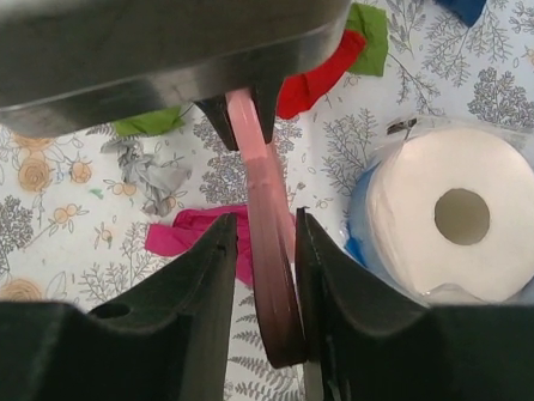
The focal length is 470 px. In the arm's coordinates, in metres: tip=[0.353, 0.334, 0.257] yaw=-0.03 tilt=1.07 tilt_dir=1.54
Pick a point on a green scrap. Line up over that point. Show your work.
Green scrap: pixel (366, 19)
Going straight down, the gripper lands at: (265, 223)
Gap right in the picture ≈ 0.082 m
Gap up in the picture ≈ 0.187 m
Picture right, in the arm's axes = (cos(yaw), sin(yaw)) = (cos(-0.03), sin(-0.03)) = (1.000, -0.030)
Picture up, in the arm's axes = (-sin(yaw), cos(yaw)) = (0.030, 1.000)
Move = gap right × picture right + gap up × picture up = 0.082 × (1.000, -0.030) + 0.187 × (0.030, 1.000) = (0.088, 0.185) m
New position = tip + move = (0.353, 0.334) + (0.088, 0.185) = (0.441, 0.519) m
Length of the move = √(0.088² + 0.185²) = 0.205 m
Lined up already (within 0.02 m)? 0.205 ≥ 0.02, so no
